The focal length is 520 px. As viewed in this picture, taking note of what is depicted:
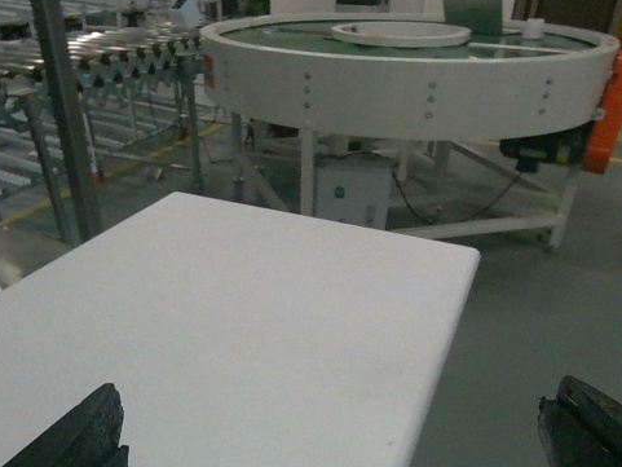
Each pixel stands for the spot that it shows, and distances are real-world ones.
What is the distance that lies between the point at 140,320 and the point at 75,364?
8.8 cm

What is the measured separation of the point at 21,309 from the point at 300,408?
352mm

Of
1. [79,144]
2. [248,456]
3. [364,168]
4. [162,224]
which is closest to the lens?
[248,456]

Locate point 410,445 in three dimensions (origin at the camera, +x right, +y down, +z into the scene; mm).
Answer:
(81, 173, 417)

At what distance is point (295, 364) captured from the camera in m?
0.51

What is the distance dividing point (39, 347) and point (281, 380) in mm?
253

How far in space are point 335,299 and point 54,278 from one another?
0.35 metres

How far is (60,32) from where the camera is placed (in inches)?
39.81

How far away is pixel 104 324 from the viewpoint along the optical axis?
55.9cm

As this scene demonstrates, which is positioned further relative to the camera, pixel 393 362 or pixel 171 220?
pixel 171 220

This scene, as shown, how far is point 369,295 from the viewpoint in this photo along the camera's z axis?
2.040 ft

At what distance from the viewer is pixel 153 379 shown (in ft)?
1.58

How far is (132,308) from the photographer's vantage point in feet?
1.94

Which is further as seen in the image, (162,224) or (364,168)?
(364,168)

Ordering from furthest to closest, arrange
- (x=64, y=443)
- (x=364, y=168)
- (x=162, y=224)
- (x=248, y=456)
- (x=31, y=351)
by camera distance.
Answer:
(x=364, y=168) > (x=162, y=224) > (x=31, y=351) > (x=248, y=456) > (x=64, y=443)

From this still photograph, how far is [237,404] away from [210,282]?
21.8cm

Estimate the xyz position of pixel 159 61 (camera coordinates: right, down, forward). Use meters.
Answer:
(-0.636, -0.721, 2.260)

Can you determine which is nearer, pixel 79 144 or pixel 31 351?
pixel 31 351

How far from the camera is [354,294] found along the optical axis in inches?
24.58

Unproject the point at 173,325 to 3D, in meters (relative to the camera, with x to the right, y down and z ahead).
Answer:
(-0.148, 0.101, 0.562)

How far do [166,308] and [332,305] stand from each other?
189mm

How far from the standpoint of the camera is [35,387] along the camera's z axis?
46.7 cm

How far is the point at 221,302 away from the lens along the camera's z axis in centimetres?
60.5
